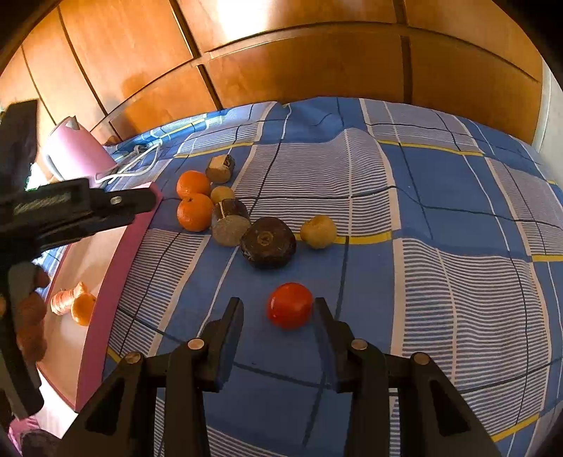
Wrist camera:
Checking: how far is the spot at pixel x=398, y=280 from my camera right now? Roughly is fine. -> It's 13 cm away.
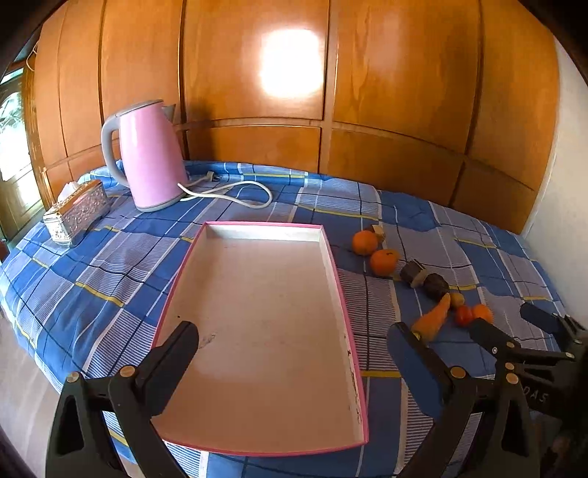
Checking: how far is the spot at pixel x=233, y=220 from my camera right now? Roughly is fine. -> It's 40 cm away.
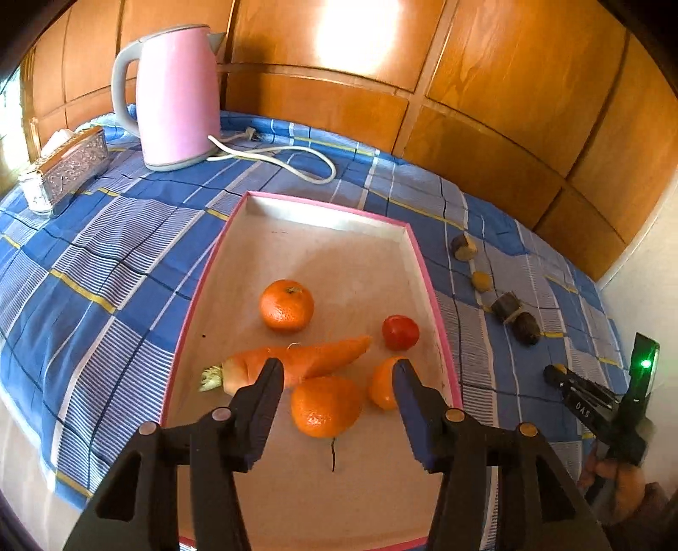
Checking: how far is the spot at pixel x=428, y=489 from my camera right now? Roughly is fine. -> It's 14 cm away.
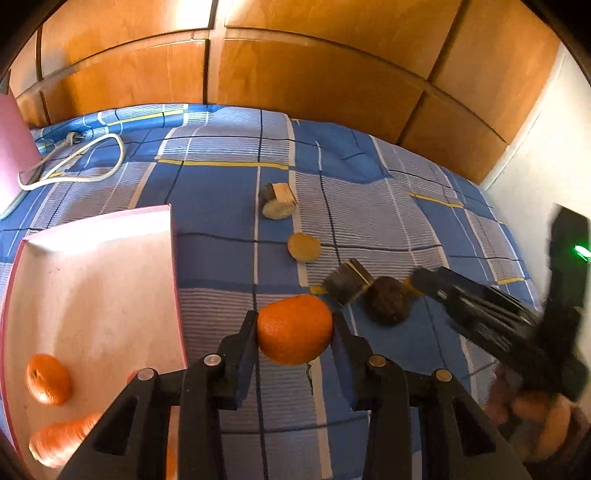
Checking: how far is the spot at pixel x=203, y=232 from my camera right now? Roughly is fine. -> It's 19 cm away.
